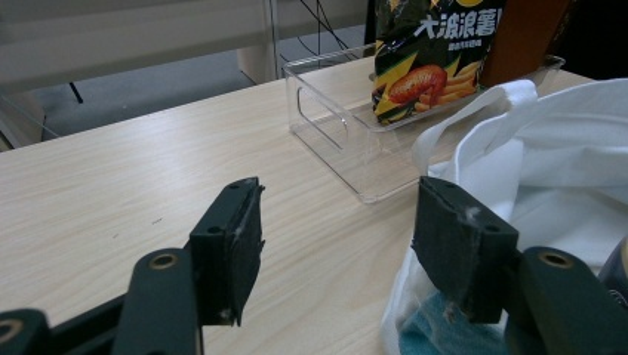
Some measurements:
Question: Find the distance between point (x=79, y=68) and the camera.
Answer: 126.1 cm

Question: From this vantage point, how far off is point (x=341, y=332)?
Answer: 20.4 cm

Question: Is point (x=369, y=161) farther from the camera than point (x=174, y=130), or is it the other way around?
Answer: Point (x=174, y=130)

Question: Estimate how far from the lens point (x=480, y=246) is.
Answer: 7.1 cm

Question: Taking 10 cm as the threshold, is point (x=62, y=253) beyond it from the camera?
Answer: Yes

